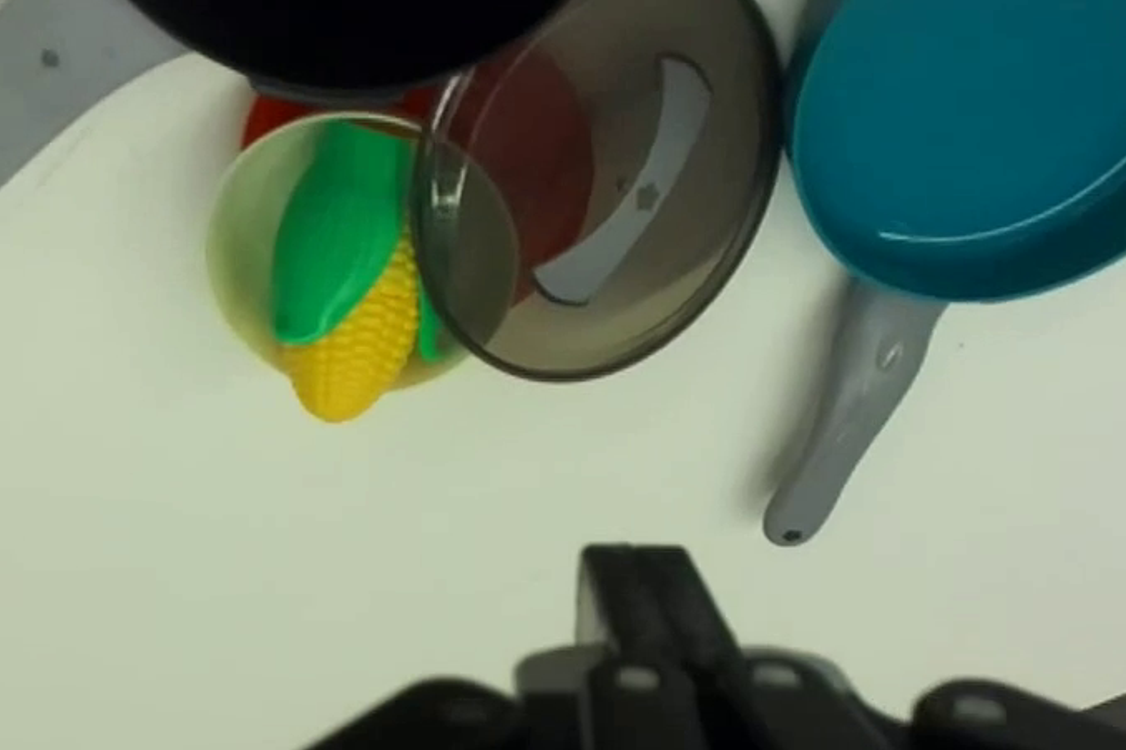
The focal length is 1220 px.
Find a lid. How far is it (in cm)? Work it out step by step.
Location: (605, 131)
Edges: (439, 310), (771, 39)
Size in the image = √((771 − 439)² + (310 − 39)²) = 429 px
Actual size ≈ 11.2 cm
Distance from the camera = focal length × actual size ÷ size in the image = 1220 × 11.2 ÷ 429 = 31.9 cm
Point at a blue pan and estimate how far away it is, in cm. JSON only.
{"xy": [1048, 12], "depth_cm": 30.9}
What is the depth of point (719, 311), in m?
0.370
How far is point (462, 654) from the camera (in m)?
0.469
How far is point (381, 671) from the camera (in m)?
0.474
